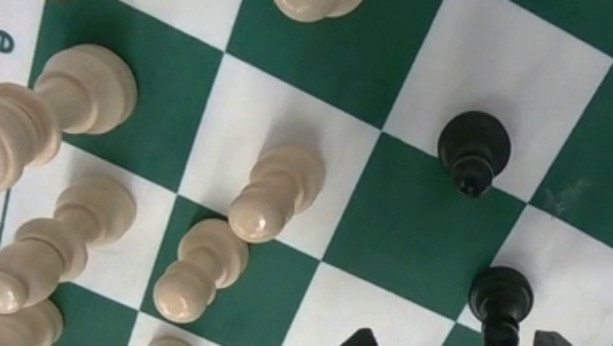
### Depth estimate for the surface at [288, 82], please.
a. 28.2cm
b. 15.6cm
b

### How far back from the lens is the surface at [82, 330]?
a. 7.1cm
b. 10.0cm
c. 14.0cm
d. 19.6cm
d

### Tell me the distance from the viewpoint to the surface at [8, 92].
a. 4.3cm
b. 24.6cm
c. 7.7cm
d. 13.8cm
d

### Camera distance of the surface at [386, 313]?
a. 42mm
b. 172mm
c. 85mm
b

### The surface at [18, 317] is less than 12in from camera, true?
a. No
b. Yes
b

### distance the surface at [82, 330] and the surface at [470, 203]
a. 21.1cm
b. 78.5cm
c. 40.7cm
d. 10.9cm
d

